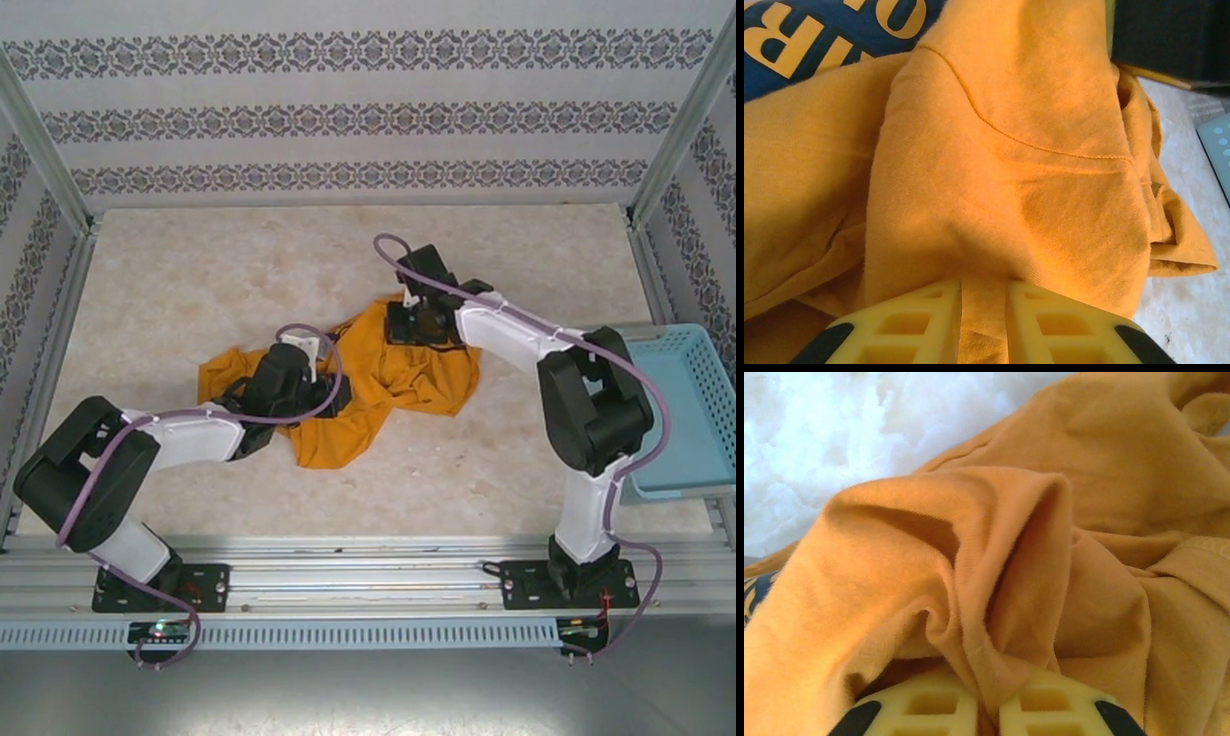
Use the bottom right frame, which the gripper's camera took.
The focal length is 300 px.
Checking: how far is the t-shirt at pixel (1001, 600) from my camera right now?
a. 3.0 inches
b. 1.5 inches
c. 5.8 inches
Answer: a
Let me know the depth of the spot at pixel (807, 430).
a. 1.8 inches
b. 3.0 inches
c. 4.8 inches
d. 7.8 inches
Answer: d
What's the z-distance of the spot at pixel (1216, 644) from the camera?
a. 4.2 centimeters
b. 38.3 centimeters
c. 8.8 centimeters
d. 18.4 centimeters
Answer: c
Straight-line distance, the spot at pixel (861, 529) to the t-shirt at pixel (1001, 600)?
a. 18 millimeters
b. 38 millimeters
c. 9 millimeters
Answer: b
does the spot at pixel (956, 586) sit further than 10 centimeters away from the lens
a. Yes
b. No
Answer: b
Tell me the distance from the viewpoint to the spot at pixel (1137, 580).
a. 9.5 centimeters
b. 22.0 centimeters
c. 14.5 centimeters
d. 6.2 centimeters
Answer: a
